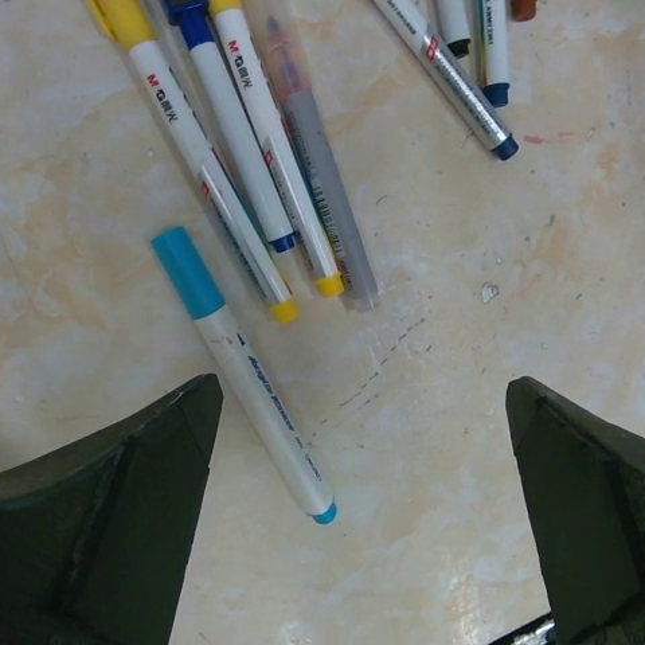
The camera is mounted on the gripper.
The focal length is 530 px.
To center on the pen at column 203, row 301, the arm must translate left.
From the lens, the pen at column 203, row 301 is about 18 centimeters away.
